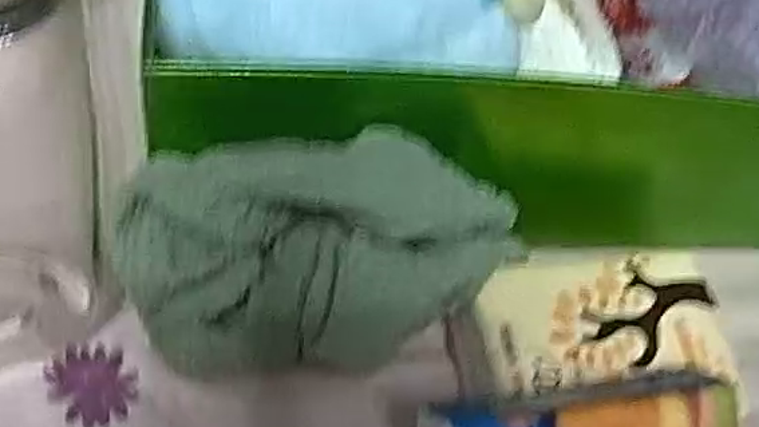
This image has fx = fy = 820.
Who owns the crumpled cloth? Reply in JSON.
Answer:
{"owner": null, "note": "can't tell from the photo"}
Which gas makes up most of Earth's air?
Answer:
Nitrogen
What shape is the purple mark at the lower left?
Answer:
It is shaped like a spiky flower or starburst.
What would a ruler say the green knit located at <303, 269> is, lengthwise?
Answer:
Approximately 99 mm
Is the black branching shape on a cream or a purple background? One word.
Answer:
Cream
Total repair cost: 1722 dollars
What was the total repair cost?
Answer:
The total repair cost was 1722 dollars.
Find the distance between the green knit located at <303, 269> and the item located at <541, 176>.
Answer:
Approximately 69 mm
